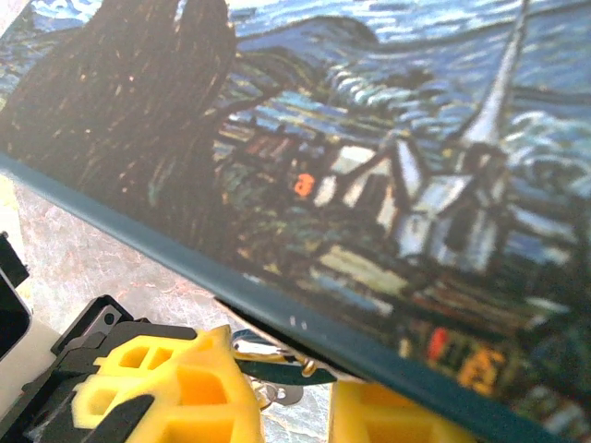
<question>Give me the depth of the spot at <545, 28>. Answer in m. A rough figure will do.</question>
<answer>0.06</answer>
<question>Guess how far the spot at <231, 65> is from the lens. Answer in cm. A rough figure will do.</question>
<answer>8</answer>
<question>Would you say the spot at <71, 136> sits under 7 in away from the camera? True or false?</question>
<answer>True.</answer>
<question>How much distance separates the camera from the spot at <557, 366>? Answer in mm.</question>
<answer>49</answer>
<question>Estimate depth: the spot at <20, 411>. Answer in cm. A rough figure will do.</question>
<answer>13</answer>
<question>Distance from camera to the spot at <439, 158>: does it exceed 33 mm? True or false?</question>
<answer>True.</answer>
